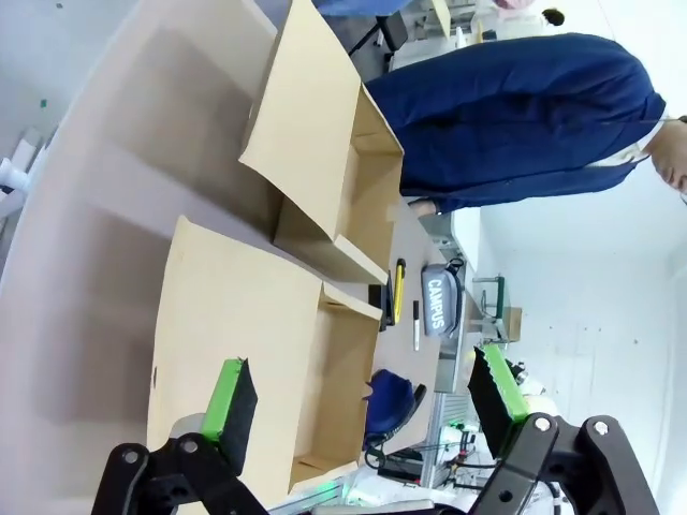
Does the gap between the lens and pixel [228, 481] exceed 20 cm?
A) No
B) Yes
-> A
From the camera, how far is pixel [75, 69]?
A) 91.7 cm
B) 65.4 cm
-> A
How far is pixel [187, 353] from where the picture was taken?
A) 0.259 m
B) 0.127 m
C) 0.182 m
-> A
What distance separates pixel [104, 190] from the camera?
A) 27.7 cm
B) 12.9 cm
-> A
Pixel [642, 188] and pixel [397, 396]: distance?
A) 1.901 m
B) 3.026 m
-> B
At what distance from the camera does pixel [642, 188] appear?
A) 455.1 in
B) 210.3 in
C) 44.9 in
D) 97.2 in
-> D
